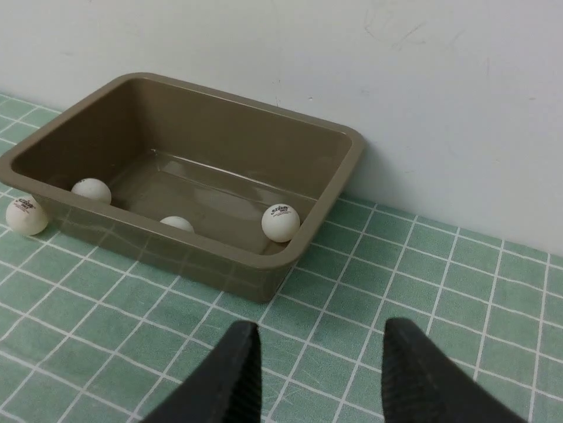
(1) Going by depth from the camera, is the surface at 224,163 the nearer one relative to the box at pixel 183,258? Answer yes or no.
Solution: No.
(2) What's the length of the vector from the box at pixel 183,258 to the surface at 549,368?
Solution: The real-world distance between the box at pixel 183,258 and the surface at 549,368 is approximately 339 millimeters.
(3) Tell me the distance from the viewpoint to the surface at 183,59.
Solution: In camera coordinates, the surface at 183,59 has a depth of 619 millimeters.
